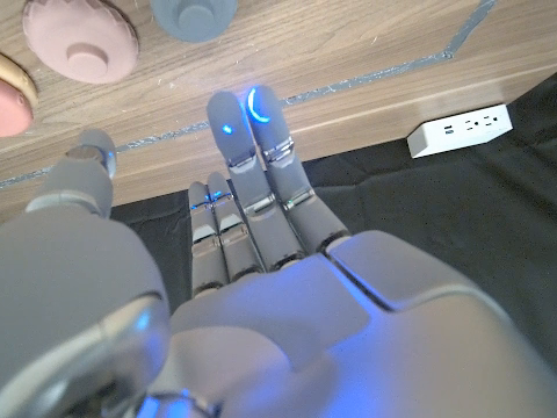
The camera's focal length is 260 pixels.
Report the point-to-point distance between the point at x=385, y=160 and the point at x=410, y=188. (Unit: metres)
0.072 m
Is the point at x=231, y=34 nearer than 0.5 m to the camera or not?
yes
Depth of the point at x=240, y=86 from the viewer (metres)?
0.296 m
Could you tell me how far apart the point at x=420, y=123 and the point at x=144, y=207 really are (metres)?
0.623 m
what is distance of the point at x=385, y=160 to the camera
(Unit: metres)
0.600 m
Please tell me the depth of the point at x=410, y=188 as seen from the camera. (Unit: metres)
0.586 m
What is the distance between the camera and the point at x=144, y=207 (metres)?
0.613 m
